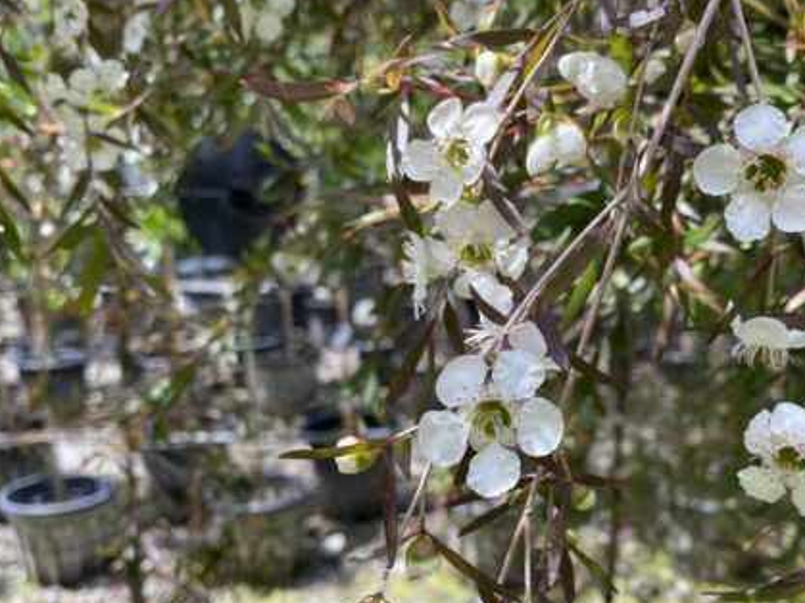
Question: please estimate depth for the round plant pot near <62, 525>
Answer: 411 cm

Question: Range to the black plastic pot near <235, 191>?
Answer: 344 cm

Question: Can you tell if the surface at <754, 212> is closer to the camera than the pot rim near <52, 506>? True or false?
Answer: True

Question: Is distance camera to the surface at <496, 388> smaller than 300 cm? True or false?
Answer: True

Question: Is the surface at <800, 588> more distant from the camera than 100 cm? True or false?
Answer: True

